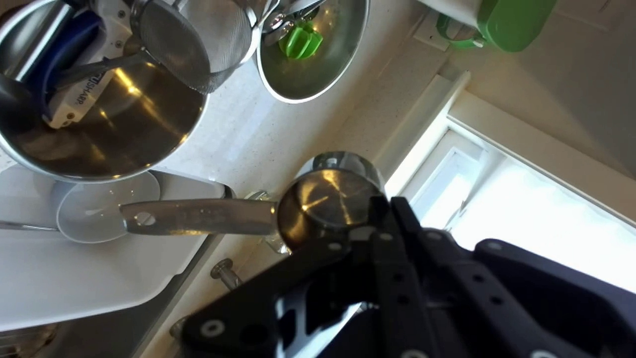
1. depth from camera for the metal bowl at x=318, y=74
54.8 centimeters.
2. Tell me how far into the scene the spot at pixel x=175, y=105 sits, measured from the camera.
38.6 centimeters.
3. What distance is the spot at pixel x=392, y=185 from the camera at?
76.7 centimeters.
